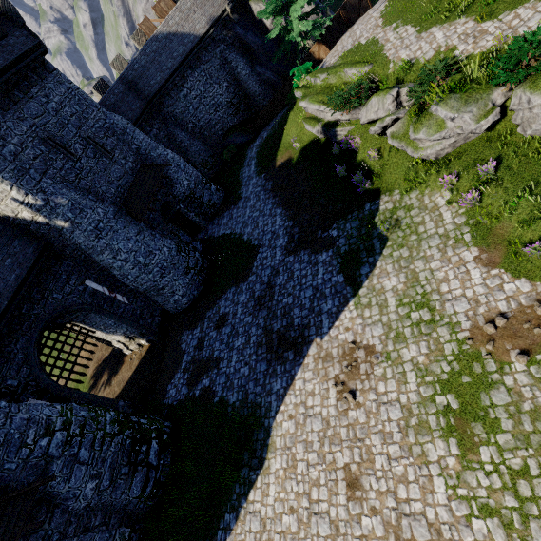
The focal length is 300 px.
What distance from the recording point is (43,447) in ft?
38.3

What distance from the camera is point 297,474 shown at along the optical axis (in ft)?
32.9

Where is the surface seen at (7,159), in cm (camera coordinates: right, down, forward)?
(-1280, -539, 1532)

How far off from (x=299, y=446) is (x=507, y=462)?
19.6 ft

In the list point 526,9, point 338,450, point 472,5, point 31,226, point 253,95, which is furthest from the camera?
point 253,95

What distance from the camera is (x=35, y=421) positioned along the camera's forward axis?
39.5 ft

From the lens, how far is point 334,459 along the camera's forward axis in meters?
9.50

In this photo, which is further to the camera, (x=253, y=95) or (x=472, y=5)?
(x=253, y=95)

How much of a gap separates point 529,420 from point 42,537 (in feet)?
53.3

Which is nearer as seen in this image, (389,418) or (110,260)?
(389,418)

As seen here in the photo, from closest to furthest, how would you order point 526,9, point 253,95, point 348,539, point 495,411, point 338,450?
point 495,411 → point 348,539 → point 338,450 → point 526,9 → point 253,95

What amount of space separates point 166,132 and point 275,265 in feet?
63.9

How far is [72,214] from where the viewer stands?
16622 millimetres

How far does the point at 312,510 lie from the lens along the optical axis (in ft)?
30.1

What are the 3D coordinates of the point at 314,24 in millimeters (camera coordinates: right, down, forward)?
(3330, -18474, 23201)

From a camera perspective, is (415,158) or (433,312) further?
(415,158)

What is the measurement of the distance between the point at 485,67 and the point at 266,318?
13164 millimetres

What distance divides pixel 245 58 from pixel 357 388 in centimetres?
2977

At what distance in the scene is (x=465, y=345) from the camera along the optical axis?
28.8 ft

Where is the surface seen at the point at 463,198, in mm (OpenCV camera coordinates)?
(7163, -2659, 11129)

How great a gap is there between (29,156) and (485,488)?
896 inches

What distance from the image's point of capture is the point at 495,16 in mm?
12031

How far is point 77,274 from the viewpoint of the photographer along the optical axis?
1911 centimetres
